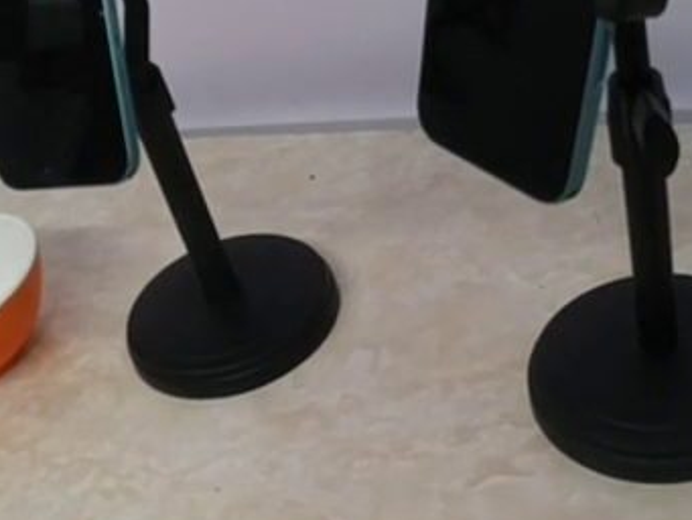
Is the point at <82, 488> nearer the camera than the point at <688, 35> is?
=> yes
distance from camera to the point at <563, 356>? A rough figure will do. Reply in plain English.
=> The depth is 44 cm.
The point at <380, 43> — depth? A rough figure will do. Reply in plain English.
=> The camera is 65 cm from the point at <380, 43>.
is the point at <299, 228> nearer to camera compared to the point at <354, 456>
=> no
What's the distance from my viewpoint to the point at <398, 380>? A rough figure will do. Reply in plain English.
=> Approximately 47 cm.
